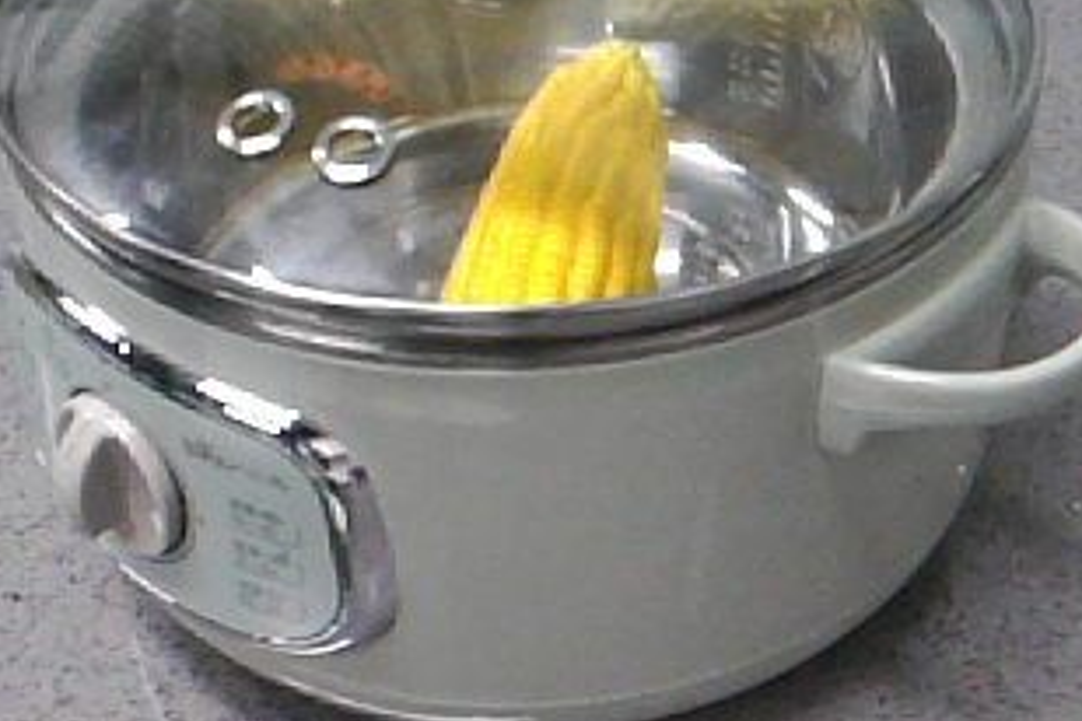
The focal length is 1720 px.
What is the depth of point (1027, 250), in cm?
37.0
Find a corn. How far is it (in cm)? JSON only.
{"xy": [565, 225], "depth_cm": 41.7}
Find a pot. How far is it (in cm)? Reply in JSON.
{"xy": [456, 516], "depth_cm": 34.7}
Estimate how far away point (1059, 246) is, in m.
0.36
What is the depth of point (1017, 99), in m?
0.36
